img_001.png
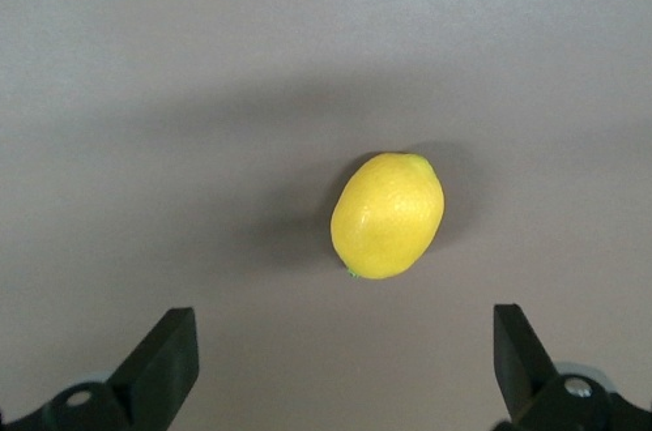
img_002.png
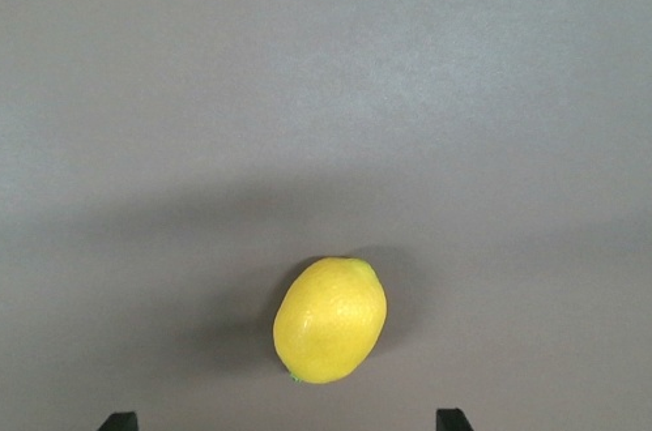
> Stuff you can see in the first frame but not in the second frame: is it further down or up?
down
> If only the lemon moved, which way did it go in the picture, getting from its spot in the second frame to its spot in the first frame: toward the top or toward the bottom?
toward the top
